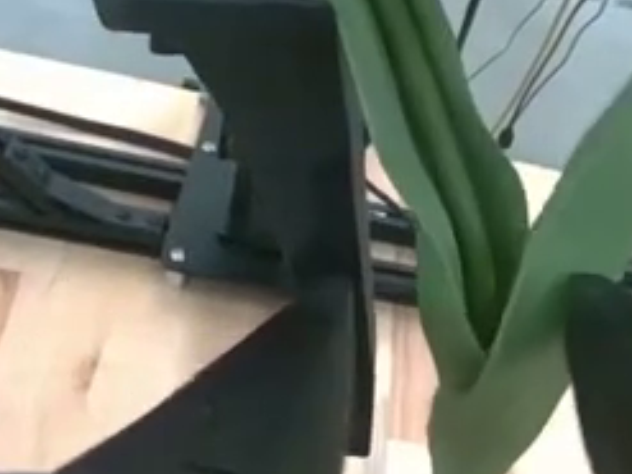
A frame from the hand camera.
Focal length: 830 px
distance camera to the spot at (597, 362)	92 mm
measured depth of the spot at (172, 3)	100 mm
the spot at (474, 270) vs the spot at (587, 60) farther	the spot at (587, 60)
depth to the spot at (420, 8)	98 mm
